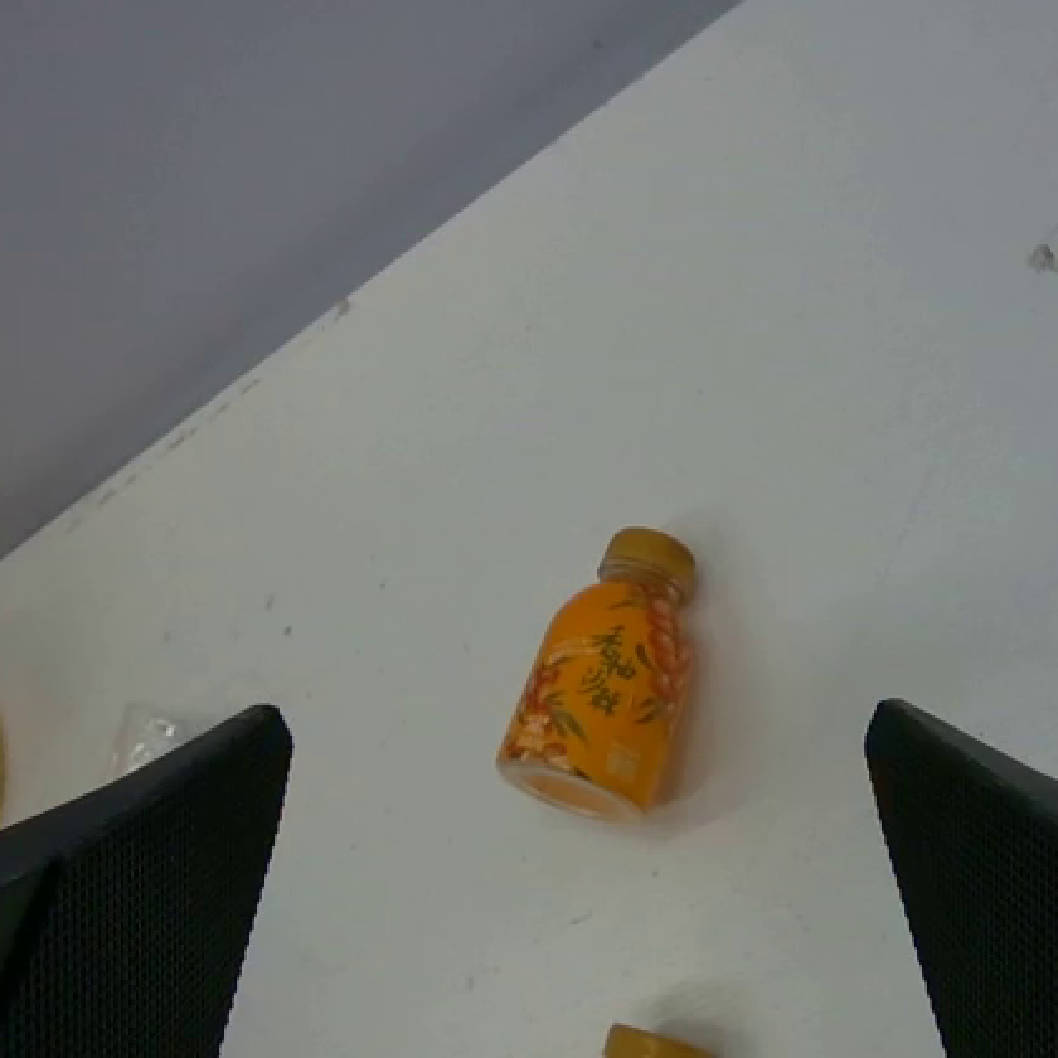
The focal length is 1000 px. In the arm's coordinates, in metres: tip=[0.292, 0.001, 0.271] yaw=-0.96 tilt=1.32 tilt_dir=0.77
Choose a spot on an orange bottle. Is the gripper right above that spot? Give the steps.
Orange bottle: at (585, 744)
Spot straight below the gripper: (960, 879)
Gap right in the image ≈ -0.114 m
Gap up in the image ≈ 0.048 m
Image right, in the arm's axes = (cos(yaw), sin(yaw)) = (cos(-0.96), sin(-0.96)) = (0.574, -0.819)
Image up, in the arm's axes = (-sin(yaw), cos(yaw)) = (0.819, 0.574)
Move = gap right · image right + gap up · image up = -0.114 · (0.574, -0.819) + 0.048 · (0.819, 0.574) = (-0.026, 0.121) m
Goal = tip + move = (0.292, 0.001) + (-0.026, 0.121) = (0.266, 0.122) m
Length of the move = √((-0.026)² + 0.121²) = 0.124 m
Lined up (within 0.02 m)? 0.124 ≥ 0.02, so no
